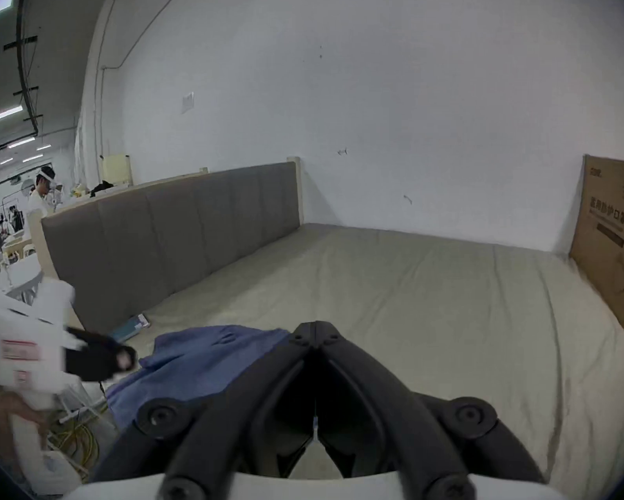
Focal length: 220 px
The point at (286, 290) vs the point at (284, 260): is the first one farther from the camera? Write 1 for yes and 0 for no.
0
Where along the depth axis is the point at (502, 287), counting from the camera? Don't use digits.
fifty-one centimetres
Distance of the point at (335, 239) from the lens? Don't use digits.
ninety-nine centimetres
